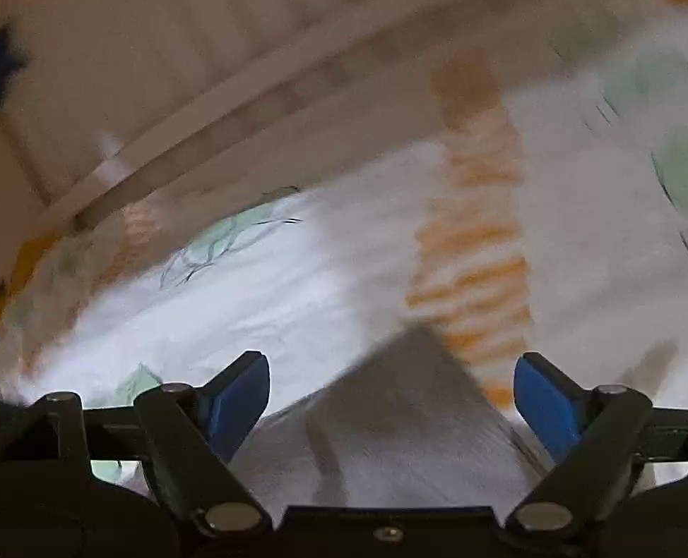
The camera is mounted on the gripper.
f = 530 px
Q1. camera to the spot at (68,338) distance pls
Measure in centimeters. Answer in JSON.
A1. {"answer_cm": 88.4}

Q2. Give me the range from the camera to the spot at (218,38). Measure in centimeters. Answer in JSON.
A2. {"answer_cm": 106.8}

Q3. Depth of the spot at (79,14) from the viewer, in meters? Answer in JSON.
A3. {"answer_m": 1.098}

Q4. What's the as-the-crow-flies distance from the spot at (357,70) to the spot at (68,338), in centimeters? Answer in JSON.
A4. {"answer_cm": 78.2}

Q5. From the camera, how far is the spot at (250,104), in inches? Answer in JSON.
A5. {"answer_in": 44.4}

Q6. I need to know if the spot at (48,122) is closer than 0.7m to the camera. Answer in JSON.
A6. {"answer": false}

